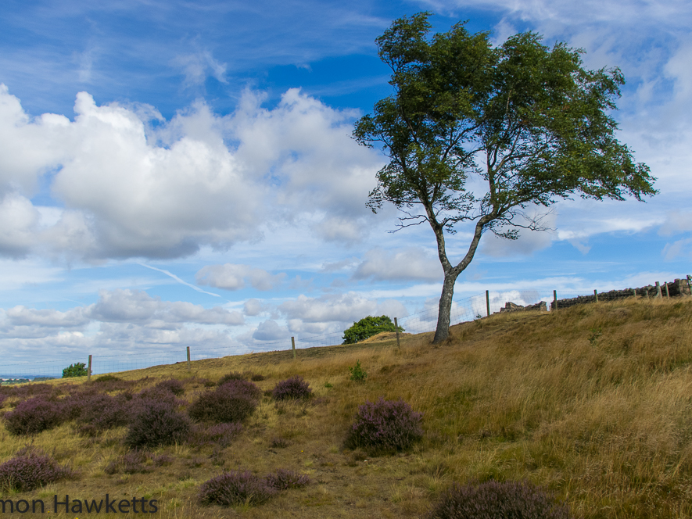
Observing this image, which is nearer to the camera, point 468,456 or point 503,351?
point 468,456

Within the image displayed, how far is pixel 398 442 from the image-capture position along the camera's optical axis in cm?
768

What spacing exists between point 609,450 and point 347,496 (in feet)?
11.7

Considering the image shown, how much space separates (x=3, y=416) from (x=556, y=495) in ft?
52.8

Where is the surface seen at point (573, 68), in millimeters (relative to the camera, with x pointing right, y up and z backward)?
(12002, 10079, -22170)

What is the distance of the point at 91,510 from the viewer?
5.63m

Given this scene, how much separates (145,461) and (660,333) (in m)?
12.7

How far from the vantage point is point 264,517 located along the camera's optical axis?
17.4 feet

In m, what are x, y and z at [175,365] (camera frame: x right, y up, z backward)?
(-14.13, -8.79, -34.27)

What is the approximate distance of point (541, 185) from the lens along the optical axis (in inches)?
843

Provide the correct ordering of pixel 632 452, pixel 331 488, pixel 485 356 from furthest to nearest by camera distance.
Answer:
pixel 485 356 > pixel 331 488 > pixel 632 452

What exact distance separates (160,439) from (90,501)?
119 inches

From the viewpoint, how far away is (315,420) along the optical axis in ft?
35.5

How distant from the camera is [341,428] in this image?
9.59 metres

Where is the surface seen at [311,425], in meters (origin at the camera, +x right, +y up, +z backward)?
(-0.85, -4.12, -10.29)

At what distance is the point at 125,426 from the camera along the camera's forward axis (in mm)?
10859

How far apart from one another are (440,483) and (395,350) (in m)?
16.3

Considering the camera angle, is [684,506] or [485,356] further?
[485,356]

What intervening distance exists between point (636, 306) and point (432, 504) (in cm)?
1654

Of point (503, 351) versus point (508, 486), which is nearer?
point (508, 486)

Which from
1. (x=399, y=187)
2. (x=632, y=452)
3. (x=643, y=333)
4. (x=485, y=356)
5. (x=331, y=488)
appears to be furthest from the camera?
(x=399, y=187)

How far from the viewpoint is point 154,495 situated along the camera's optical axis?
616 cm

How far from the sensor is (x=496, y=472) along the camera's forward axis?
568cm
